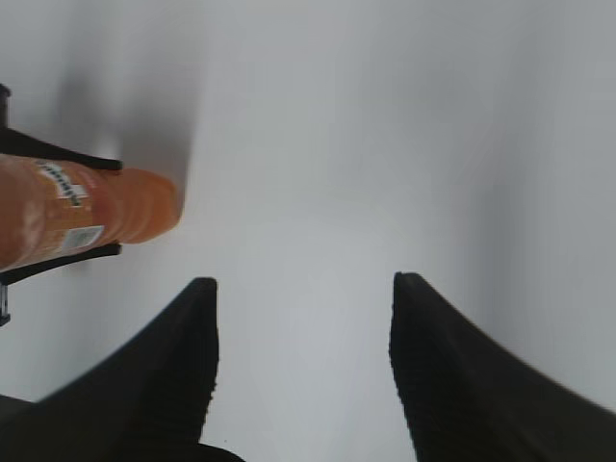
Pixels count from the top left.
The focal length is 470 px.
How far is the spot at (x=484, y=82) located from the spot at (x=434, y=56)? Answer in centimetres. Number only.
4.3
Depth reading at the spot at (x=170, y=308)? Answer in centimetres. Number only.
10.0
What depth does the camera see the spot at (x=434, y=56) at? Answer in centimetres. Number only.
36.4
